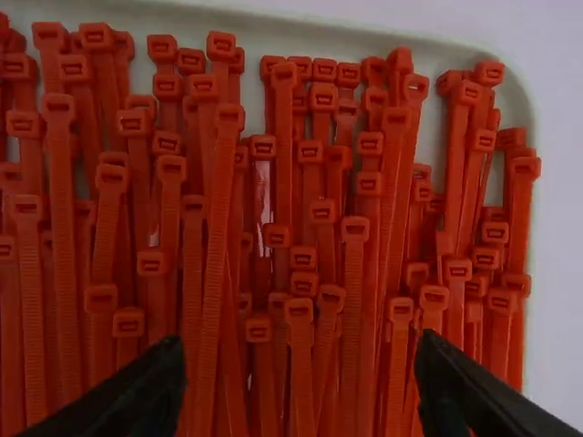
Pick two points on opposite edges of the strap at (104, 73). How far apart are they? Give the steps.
Actual span ≈ 4.0 cm
Edge pixels: (95, 23), (118, 150)
Span in the image = √((118 − 95)² + (150 − 23)²) = 129 px
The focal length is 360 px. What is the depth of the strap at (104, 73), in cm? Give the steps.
Depth = focal length × actual span ÷ span in the image = 360 × 4.0 ÷ 129 = 11.2 cm
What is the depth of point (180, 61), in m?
0.121
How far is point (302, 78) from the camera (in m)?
0.129
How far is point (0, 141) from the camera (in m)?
0.113
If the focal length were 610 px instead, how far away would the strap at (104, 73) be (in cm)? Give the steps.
Depth = focal length × actual span ÷ span in the image = 610 × 4.0 ÷ 129 = 18.9 cm
